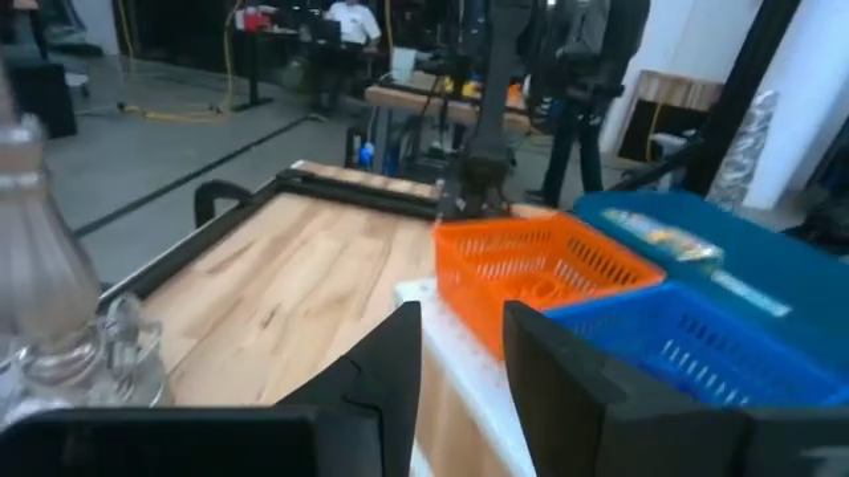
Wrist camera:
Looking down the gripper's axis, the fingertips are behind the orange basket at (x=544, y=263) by 27.9 centimeters.
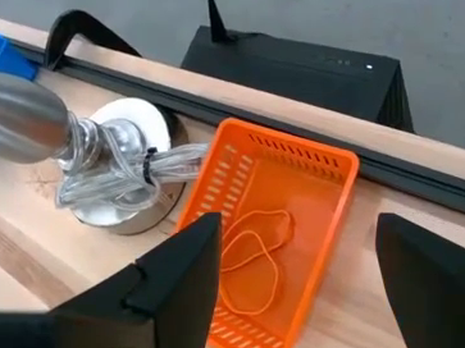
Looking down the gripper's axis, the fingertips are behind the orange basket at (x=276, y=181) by 22.5 centimeters.
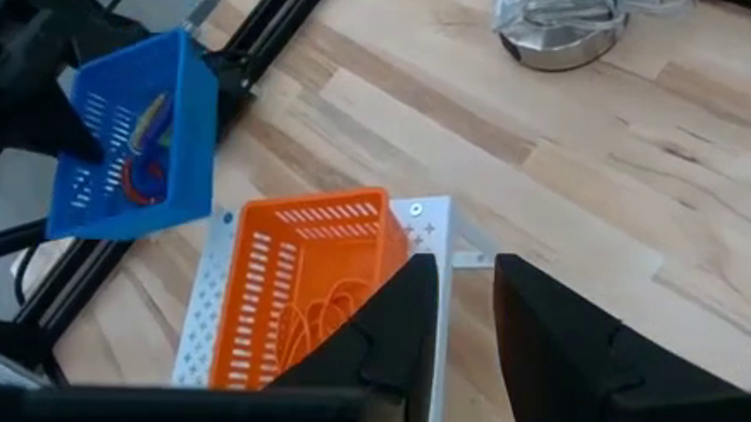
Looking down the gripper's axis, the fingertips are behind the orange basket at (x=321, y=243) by 27.0 centimeters.
